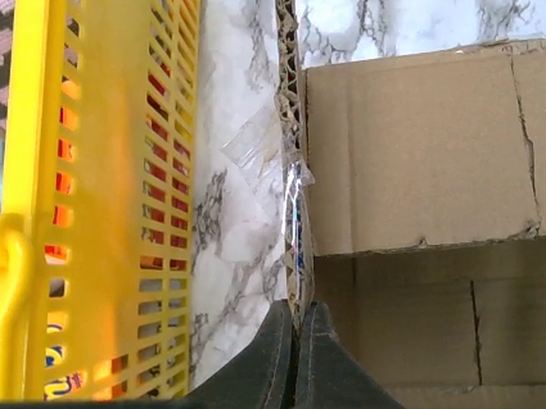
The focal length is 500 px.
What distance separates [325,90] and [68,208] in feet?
0.430

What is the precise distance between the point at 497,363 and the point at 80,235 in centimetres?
28.2

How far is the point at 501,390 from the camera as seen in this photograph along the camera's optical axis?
32.7cm

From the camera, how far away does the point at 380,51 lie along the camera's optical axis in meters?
0.422

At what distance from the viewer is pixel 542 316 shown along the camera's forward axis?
32.8 centimetres

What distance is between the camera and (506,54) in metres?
0.208

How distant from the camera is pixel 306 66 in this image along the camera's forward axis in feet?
1.435

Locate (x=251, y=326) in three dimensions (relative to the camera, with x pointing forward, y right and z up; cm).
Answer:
(40.9, -1.8, -10.0)

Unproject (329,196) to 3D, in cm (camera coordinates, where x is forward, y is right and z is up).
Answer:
(21.9, 2.5, 0.3)

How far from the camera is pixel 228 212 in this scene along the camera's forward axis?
432mm

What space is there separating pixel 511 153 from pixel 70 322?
0.689ft

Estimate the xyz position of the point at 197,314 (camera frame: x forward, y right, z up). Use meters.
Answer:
(0.423, -0.063, -0.093)

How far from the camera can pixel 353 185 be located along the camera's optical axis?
218 mm

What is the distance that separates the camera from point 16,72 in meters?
0.214

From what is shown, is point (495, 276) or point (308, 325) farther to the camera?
point (495, 276)

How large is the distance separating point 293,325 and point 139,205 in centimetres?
22.3

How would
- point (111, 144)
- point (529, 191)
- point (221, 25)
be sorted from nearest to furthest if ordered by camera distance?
point (529, 191) → point (111, 144) → point (221, 25)

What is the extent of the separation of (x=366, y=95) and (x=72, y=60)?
0.489 feet

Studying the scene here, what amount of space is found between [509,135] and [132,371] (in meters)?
0.248

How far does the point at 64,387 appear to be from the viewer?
237mm

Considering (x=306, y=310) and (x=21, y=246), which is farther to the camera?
(x=21, y=246)

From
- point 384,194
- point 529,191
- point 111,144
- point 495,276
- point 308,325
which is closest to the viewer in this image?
point 308,325
